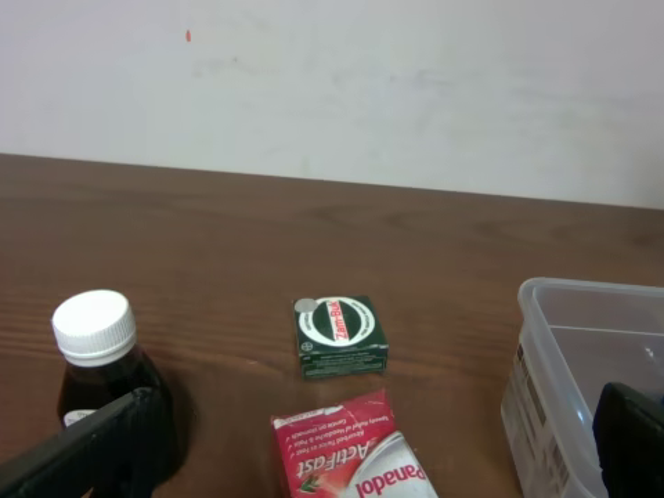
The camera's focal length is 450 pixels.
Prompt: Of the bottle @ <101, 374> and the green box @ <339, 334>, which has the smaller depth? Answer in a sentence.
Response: From the camera's viewpoint, the closer of the bottle @ <101, 374> and the green box @ <339, 334> is the bottle.

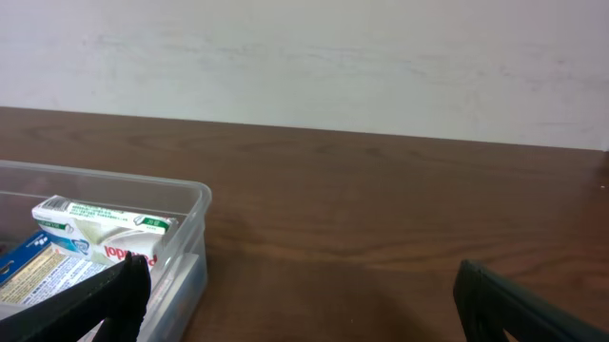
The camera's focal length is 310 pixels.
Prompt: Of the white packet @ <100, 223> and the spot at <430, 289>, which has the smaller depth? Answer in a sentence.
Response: From the camera's viewpoint, the closer of the white packet @ <100, 223> and the spot at <430, 289> is the white packet @ <100, 223>.

